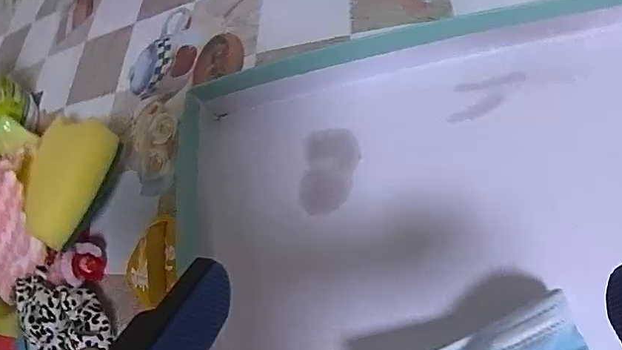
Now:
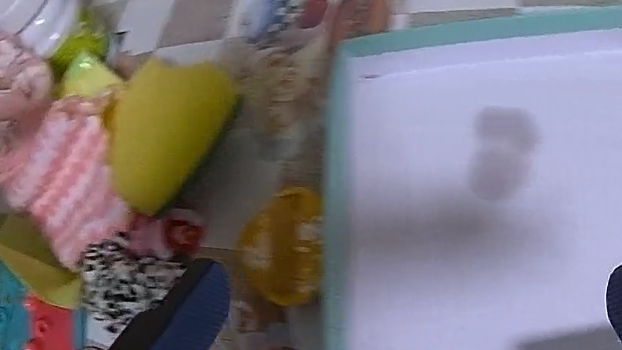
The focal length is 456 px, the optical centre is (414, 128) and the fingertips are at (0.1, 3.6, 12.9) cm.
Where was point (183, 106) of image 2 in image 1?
[79, 156]
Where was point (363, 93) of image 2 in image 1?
[213, 131]
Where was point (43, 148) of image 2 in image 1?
out of view
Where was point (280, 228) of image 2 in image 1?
[154, 252]
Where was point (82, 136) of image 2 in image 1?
[4, 189]
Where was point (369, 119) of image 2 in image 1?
[218, 153]
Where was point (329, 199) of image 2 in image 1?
[178, 225]
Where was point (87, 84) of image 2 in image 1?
[8, 143]
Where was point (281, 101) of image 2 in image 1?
[158, 143]
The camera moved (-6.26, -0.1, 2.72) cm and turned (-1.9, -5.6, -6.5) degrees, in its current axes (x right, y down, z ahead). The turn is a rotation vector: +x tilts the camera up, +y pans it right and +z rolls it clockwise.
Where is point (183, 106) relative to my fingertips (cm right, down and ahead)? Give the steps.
Same point in image 1: (79, 156)
Lens distortion: too large to triangulate
Depth by eye ≈ 19.2 cm
Right of the camera ≈ -10.7 cm
Down from the camera ≈ -1.0 cm
Offset = (right, down, depth) - fingertips = (-10.7, -1.0, 19.2) - (0.1, 3.6, 12.9) = (-10.8, -4.6, 6.3) cm
Between the fingers? no
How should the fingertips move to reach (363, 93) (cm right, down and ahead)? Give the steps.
Same point in image 1: (213, 131)
Lens distortion: too large to triangulate
Depth by eye ≈ 22.6 cm
Right of the camera = (x - centre x) · depth / focal length = (363 - 414) · 22.6 / 456 = -2.5 cm
Down from the camera = (y - centre y) · depth / focal length = (93 - 128) · 22.6 / 456 = -1.7 cm
Offset = (right, down, depth) - fingertips = (-2.5, -1.7, 22.6) - (0.1, 3.6, 12.9) = (-2.6, -5.3, 9.7) cm
Between the fingers? no
